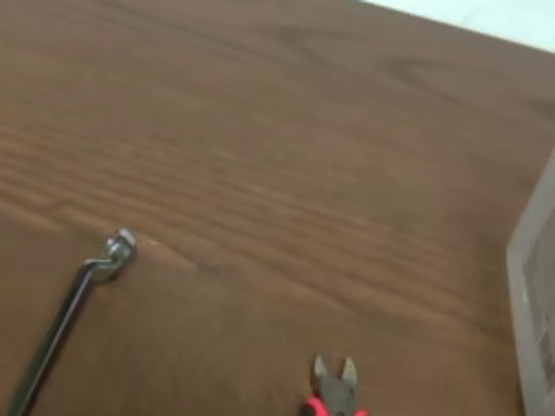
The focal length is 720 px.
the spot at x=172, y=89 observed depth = 435 mm.
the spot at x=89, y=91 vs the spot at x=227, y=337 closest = The spot at x=227, y=337.
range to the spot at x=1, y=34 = 438 mm.
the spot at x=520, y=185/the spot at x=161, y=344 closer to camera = The spot at x=161, y=344.
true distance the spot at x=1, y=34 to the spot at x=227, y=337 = 261 mm.
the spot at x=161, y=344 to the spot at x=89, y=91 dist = 183 mm.
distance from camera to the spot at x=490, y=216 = 412 mm.
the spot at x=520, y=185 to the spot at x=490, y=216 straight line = 45 mm.
